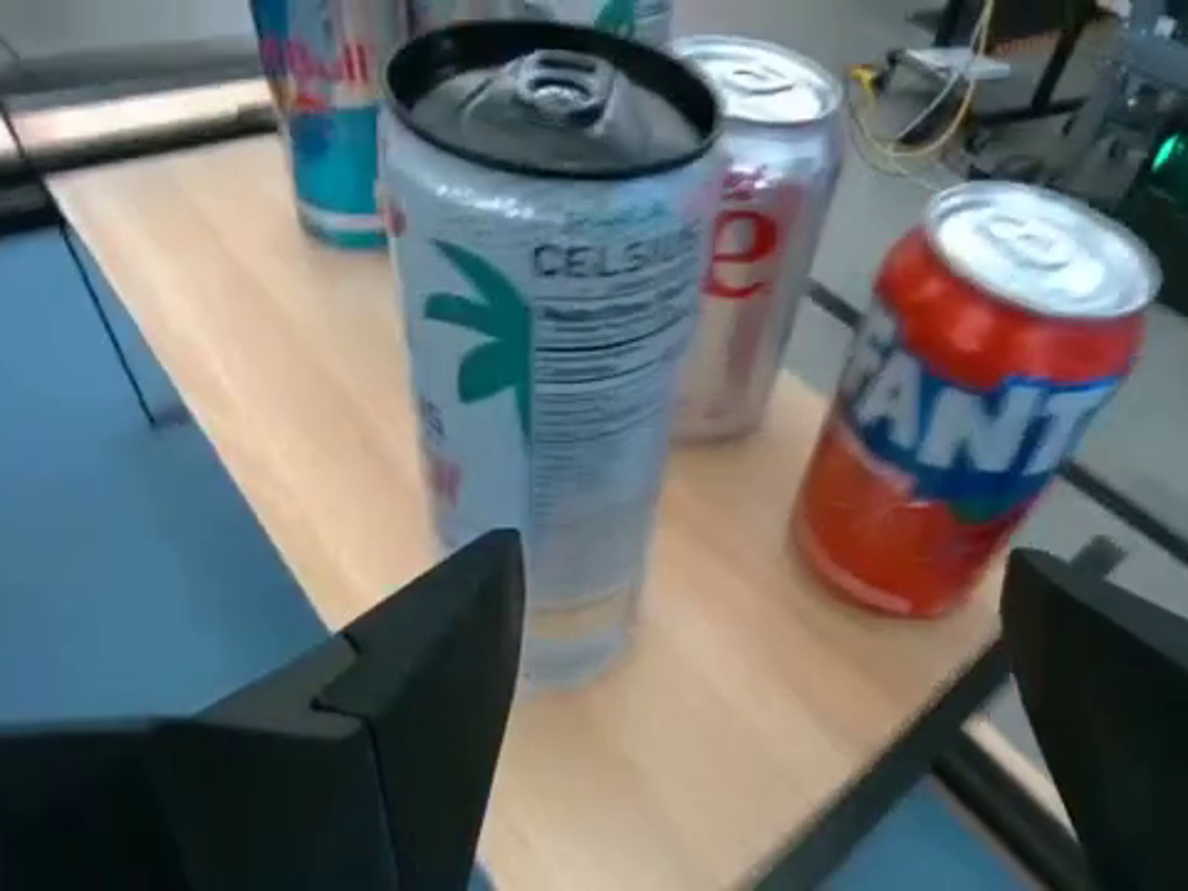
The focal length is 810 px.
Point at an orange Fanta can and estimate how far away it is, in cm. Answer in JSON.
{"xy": [986, 424], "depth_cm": 18.6}
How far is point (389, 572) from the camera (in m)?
0.236
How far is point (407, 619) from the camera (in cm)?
7.6
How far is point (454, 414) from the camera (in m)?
0.156
